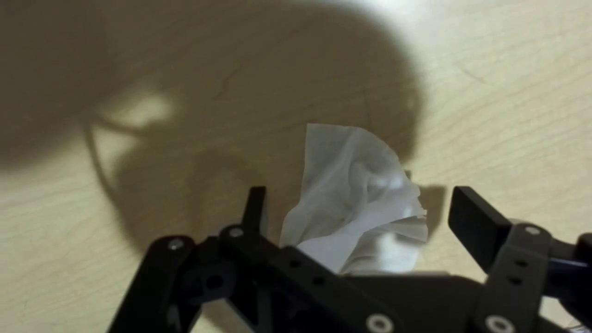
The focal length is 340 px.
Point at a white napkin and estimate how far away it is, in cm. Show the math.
Position in the image: (354, 223)
Opposite edges: (301, 189), (424, 219)
Span in the image = √((424 - 301)² + (219 - 189)²) = 127 px
True span ≈ 8.6 cm
Distance from the camera = focal length · true span / span in the image = 340 · 8.6 / 127 = 23.0 cm
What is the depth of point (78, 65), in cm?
22.4
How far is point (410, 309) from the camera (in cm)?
8.4
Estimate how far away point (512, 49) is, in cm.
20.7
